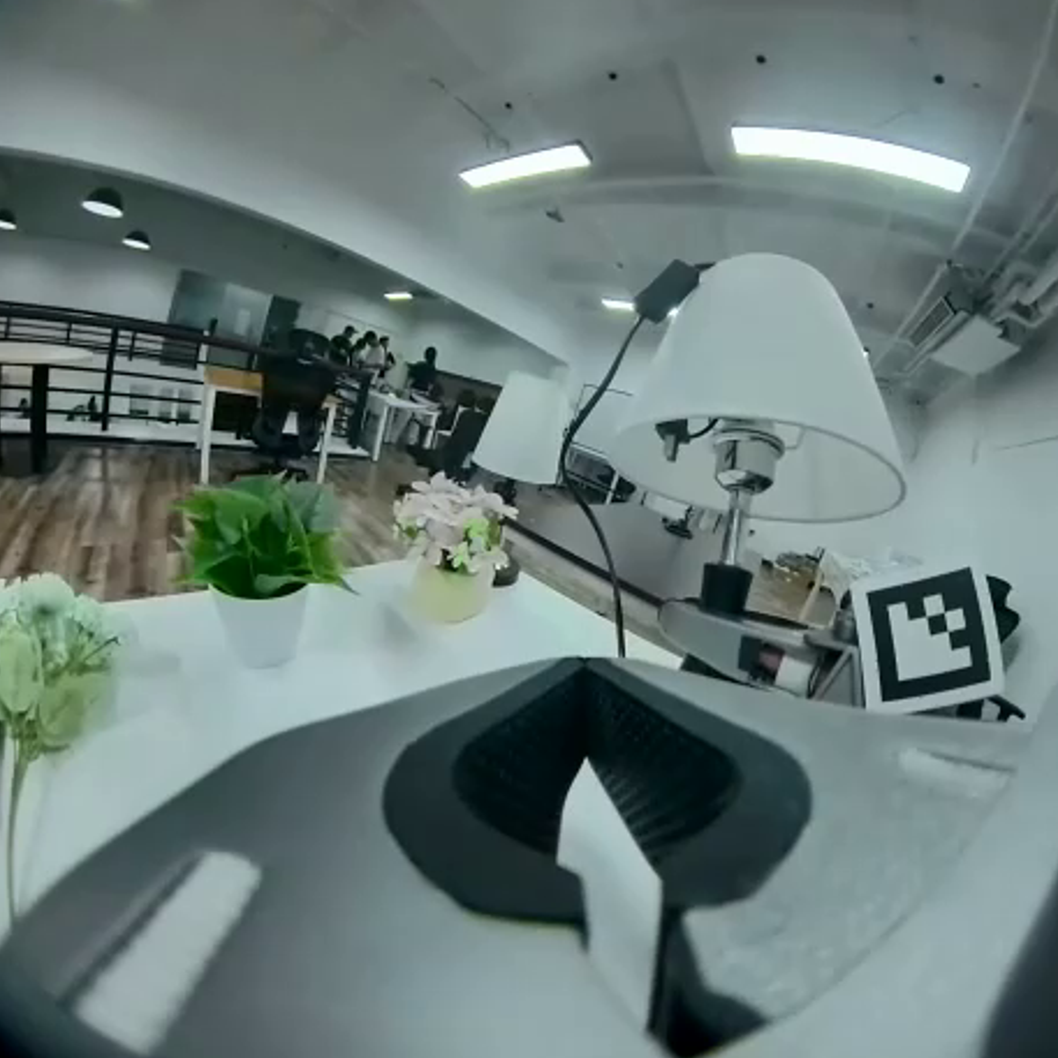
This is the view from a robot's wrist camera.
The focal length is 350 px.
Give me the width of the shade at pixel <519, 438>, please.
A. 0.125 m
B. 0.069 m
A.
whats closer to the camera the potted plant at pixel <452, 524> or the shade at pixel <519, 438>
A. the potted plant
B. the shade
A.
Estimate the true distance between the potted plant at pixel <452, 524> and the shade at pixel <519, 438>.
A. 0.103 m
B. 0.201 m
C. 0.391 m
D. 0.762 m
B.
